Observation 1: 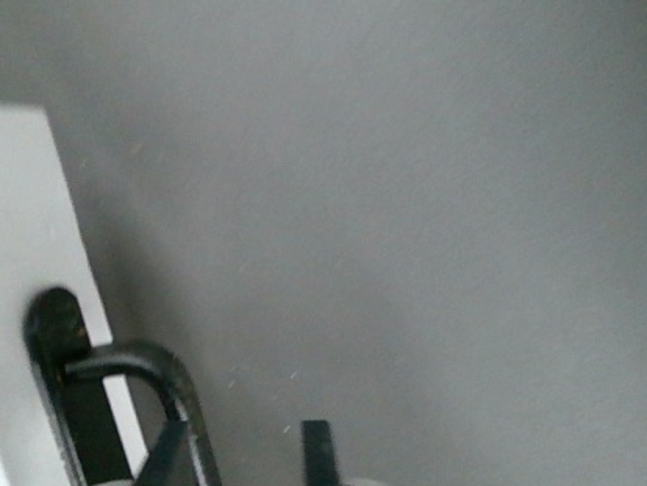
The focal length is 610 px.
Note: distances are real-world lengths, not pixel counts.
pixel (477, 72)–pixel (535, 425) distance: 7.3 in
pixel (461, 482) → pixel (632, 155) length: 7.5 in
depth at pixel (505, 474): 13.1 in
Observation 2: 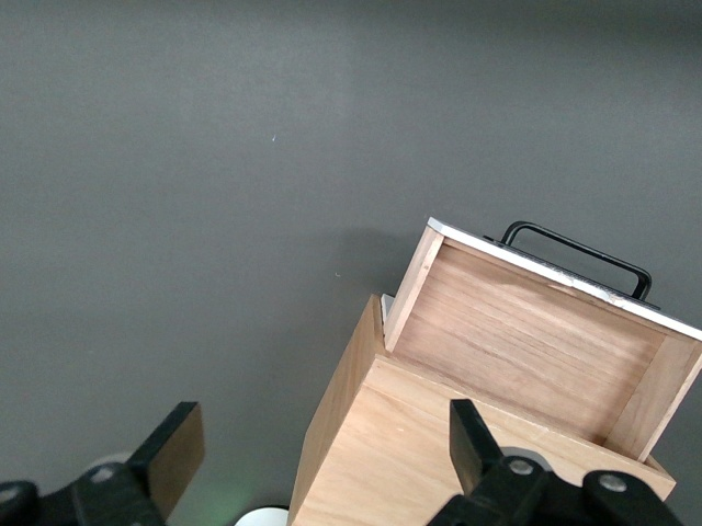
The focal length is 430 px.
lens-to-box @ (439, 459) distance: 17.1 in
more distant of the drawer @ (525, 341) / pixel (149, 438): the drawer @ (525, 341)
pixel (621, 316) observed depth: 18.8 in
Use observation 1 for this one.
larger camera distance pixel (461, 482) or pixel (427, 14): pixel (461, 482)
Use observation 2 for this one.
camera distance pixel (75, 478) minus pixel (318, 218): 4.7 in
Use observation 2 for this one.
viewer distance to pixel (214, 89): 21.7 in
